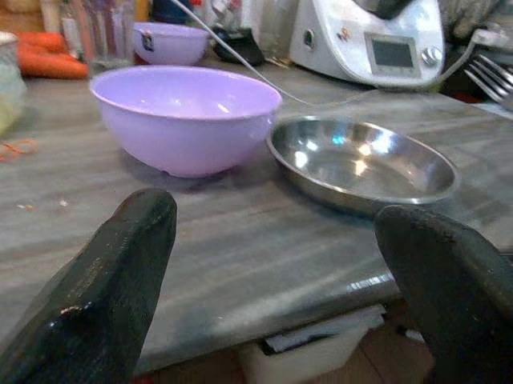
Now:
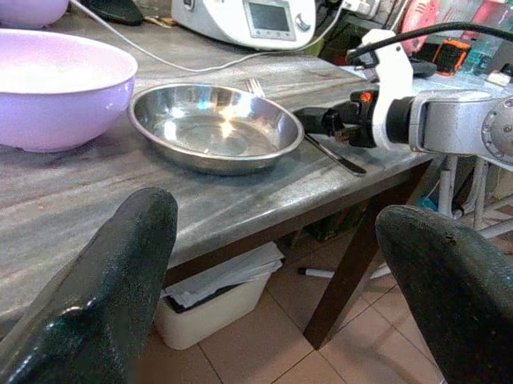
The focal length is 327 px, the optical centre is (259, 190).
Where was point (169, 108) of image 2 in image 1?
[304, 141]
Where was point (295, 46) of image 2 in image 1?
[419, 83]
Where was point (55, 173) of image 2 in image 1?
[196, 198]
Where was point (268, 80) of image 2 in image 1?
[393, 117]
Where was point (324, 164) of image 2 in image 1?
[483, 213]
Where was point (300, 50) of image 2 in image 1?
[423, 86]
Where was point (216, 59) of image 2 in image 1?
[336, 96]
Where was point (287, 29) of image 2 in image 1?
[411, 65]
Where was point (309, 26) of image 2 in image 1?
[435, 62]
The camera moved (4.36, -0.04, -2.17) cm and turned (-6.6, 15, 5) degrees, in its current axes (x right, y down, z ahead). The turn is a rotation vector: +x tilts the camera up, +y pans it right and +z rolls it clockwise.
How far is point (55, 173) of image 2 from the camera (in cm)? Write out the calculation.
Match in image 1: (196, 198)
Lens distortion: small
Without the rotation = (196, 198) rotated by (6.6, -15, -5) degrees = (99, 169)
Disparity in x = 99 - 55 = 44 px
Pixels from centre = 99 - 259 = -160 px
Depth = (focal length * move right - pixels from centre * move ahead) / disparity = (327 * 4.36 - (-160) * (-2.17)) / 44 = (1425.72 - 347.2) / 44 = 1078.52 / 44 = 24.5 cm
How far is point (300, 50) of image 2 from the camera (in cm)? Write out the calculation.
Match in image 1: (423, 86)
Lens distortion: small
Without the rotation = (423, 86) rotated by (6.6, -15, -5) degrees = (321, 44)
Disparity in x = 321 - 300 = 21 px
Pixels from centre = 321 - 259 = 62 px
Depth = (focal length * move right - pixels from centre * move ahead) / disparity = (327 * 4.36 - 62 * (-2.17)) / 21 = (1425.72 - (-134.54)) / 21 = 1560.26 / 21 = 74.3 cm
